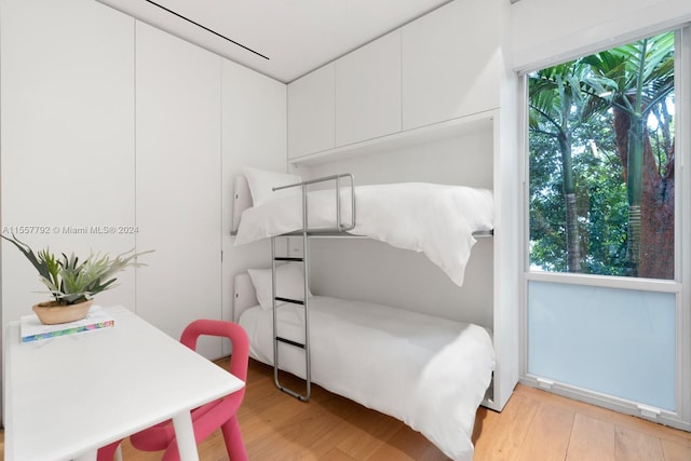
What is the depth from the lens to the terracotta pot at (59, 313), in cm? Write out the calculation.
Edge pixels: (32, 308), (91, 306)
Actual span across the line of sight ~ 22.0 cm
Span in pixels = sqrt((91 - 32)**2 + (308 - 306)**2) = 59 px
Focal length ~ 320 px
Distance = focal length * actual span / span in pixels = 320 * 22.0 / 59 = 119.3 cm
